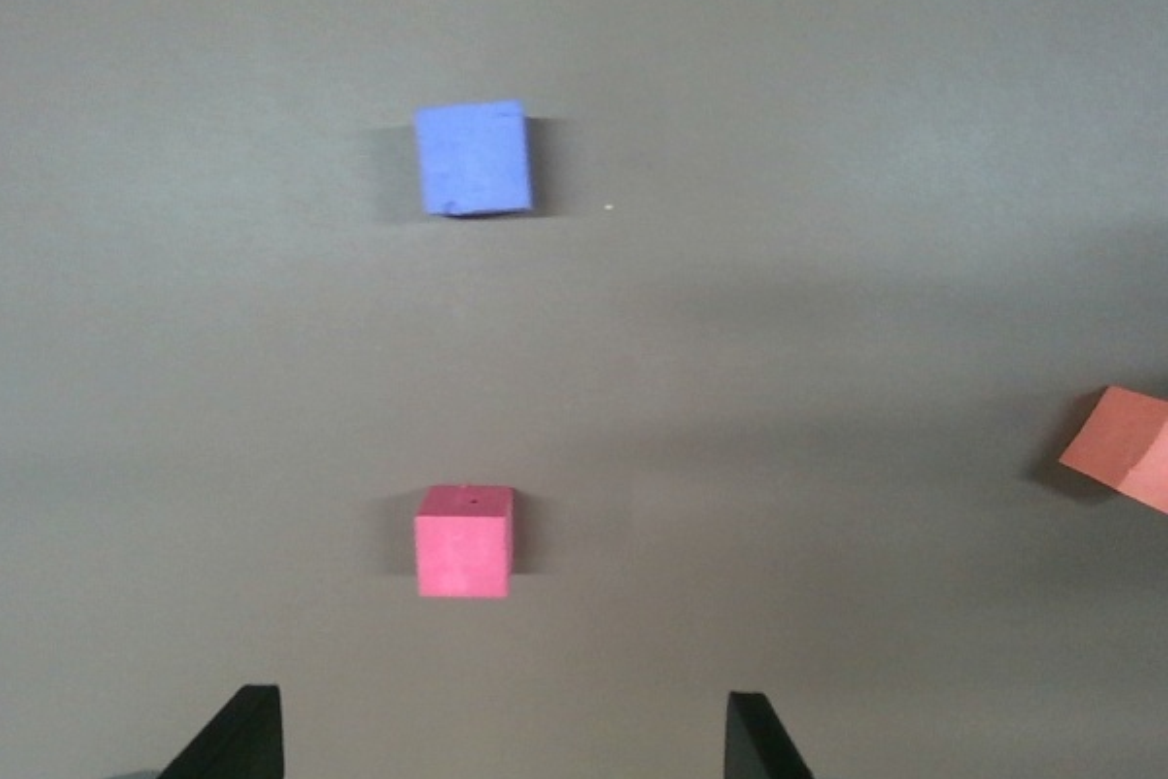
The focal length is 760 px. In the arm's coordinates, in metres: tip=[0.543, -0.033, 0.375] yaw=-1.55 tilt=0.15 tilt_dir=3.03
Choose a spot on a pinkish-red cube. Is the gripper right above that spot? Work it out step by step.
Pinkish-red cube: at (461, 519)
Going straight down, the gripper lands at: (547, 409)
Gap right in the image ≈ -0.057 m
Gap up in the image ≈ -0.064 m
Image right, in the arm's axes = (cos(yaw), sin(yaw)) = (cos(-1.55), sin(-1.55)) = (0.021, -1.000)
Image up, in the arm's axes = (-sin(yaw), cos(yaw)) = (1.000, 0.021)
Move = gap right * image right + gap up * image up = -0.057 * (0.021, -1.000) + (-0.064) * (1.000, 0.021) = (-0.065, 0.056) m
Target = tip + move = (0.543, -0.033) + (-0.065, 0.056) = (0.478, 0.023) m
Length of the move = sqrt((-0.065)^2 + 0.056^2) = 0.086 m
Lined up (within 0.02 m)? 0.086 >= 0.02, so no
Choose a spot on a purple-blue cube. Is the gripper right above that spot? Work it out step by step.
Purple-blue cube: at (471, 144)
Going straight down, the gripper lands at: (547, 409)
Gap right in the image ≈ -0.039 m
Gap up in the image ≈ 0.168 m
Image right, in the arm's axes = (cos(yaw), sin(yaw)) = (cos(-1.55), sin(-1.55)) = (0.021, -1.000)
Image up, in the arm's axes = (-sin(yaw), cos(yaw)) = (1.000, 0.021)
Move = gap right * image right + gap up * image up = -0.039 * (0.021, -1.000) + 0.168 * (1.000, 0.021) = (0.167, 0.043) m
Target = tip + move = (0.543, -0.033) + (0.167, 0.043) = (0.710, 0.010) m
Length of the move = sqrt(0.167^2 + 0.043^2) = 0.172 m
Lined up (within 0.02 m)? 0.172 >= 0.02, so no
